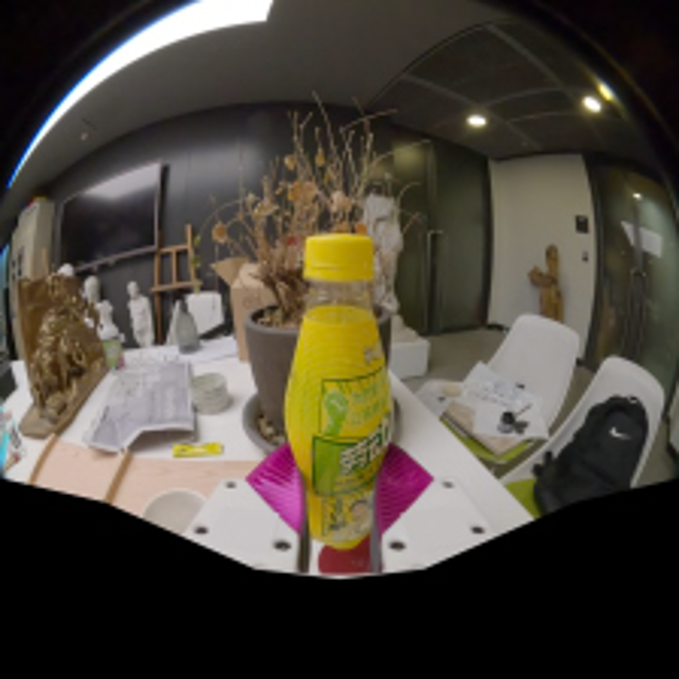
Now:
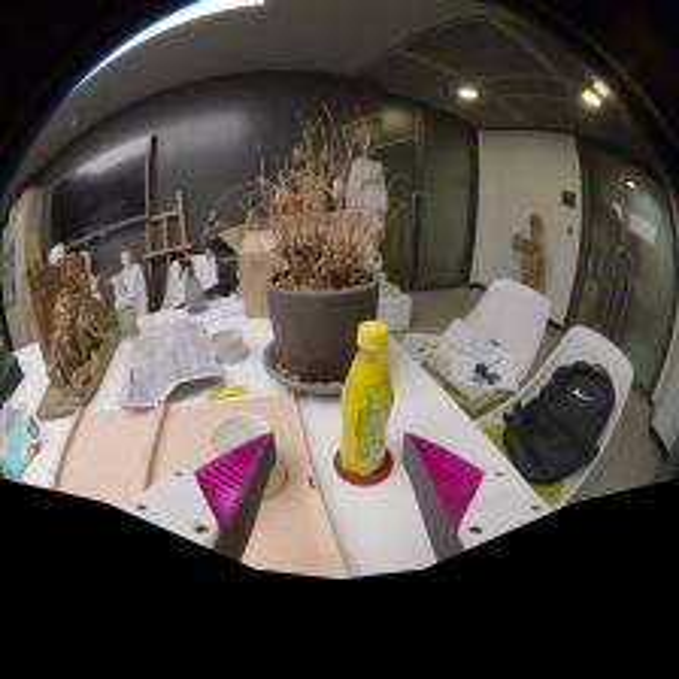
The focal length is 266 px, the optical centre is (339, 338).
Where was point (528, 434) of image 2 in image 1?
[561, 487]
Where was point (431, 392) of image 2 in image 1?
[458, 459]
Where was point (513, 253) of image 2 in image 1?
[531, 288]
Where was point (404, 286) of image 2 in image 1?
[422, 330]
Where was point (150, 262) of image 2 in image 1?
[157, 295]
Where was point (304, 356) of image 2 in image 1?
hidden
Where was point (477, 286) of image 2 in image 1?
[495, 326]
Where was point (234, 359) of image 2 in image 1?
[214, 409]
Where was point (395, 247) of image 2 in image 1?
[411, 290]
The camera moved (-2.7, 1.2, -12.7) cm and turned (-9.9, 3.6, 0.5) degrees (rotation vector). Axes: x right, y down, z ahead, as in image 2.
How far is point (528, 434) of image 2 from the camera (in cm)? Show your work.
Same point in image 1: (561, 487)
Lens distortion: too large to triangulate
Estimated depth ≈ 64.3 cm
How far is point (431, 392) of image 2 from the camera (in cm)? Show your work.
Same point in image 1: (458, 459)
Lens distortion: too large to triangulate
Estimated depth ≈ 51.9 cm
